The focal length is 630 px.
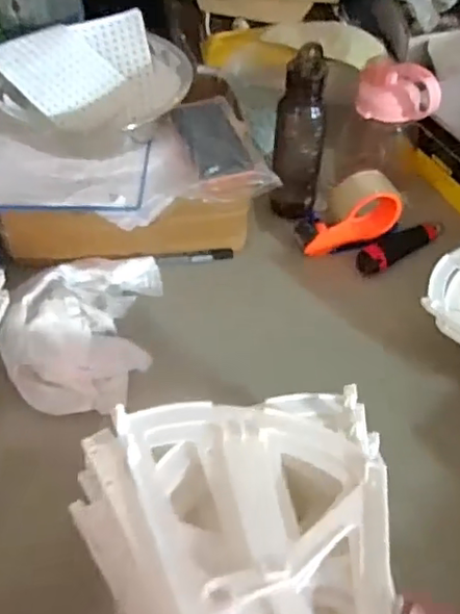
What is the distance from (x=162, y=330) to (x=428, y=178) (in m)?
0.453

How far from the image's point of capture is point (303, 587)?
446 mm

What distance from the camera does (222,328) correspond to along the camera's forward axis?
785 millimetres

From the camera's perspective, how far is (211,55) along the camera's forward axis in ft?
3.175

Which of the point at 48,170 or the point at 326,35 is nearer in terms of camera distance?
the point at 48,170

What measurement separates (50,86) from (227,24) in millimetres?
415

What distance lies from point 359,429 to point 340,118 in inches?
20.91

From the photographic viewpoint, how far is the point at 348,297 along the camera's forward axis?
801mm

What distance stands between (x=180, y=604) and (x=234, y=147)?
521mm

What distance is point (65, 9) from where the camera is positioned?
882 mm

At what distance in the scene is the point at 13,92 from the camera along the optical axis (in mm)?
775

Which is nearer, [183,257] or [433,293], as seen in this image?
[433,293]

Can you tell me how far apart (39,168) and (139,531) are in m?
0.455

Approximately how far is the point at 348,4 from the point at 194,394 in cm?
83.9

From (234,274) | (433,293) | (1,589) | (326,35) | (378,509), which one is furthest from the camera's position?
(326,35)

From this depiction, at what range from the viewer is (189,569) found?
1.467ft

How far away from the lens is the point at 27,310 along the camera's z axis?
28.54 inches

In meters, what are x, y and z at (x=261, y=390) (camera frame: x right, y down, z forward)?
(0.038, 0.096, 0.741)

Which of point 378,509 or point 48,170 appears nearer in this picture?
point 378,509

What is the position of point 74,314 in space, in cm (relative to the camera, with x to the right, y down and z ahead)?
(-17.5, 0.7, 72.1)

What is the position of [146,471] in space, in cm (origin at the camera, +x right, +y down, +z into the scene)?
(-6.4, 12.6, 50.2)

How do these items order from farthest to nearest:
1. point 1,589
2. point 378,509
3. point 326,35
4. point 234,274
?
point 326,35, point 234,274, point 1,589, point 378,509

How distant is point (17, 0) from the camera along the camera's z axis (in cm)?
87.2
